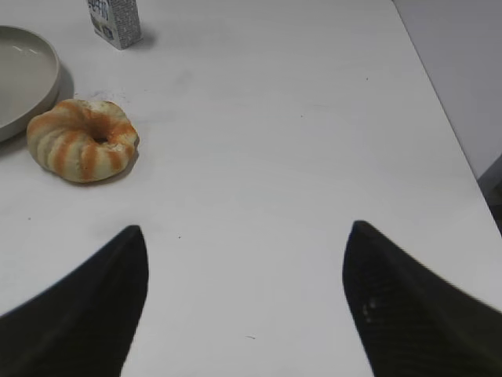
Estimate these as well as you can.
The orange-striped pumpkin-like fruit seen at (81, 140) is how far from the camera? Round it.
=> About 40 centimetres from the camera.
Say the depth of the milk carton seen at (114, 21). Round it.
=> 52 centimetres, roughly.
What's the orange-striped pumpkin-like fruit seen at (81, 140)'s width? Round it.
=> 11 centimetres, roughly.
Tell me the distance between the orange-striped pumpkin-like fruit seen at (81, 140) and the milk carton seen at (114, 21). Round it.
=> It's about 21 centimetres.
